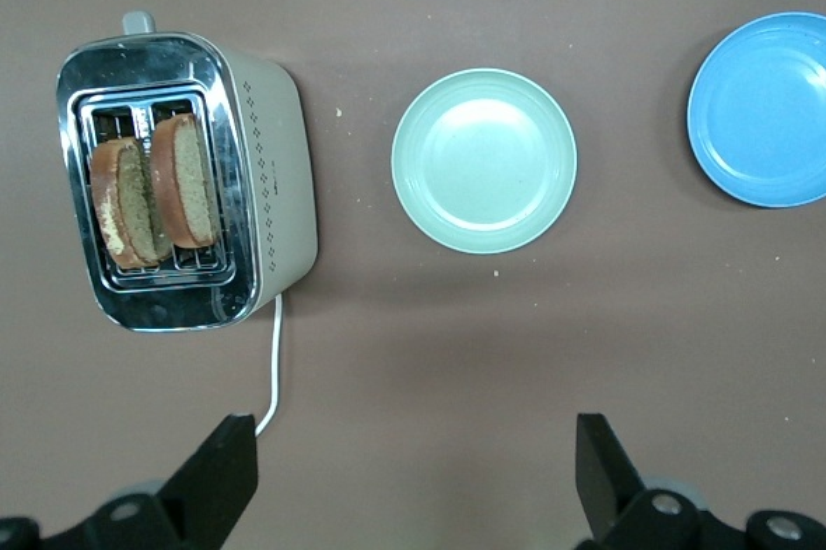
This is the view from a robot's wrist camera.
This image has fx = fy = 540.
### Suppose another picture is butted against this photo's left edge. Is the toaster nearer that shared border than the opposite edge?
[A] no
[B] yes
[B] yes

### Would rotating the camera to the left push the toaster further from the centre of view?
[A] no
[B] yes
[A] no

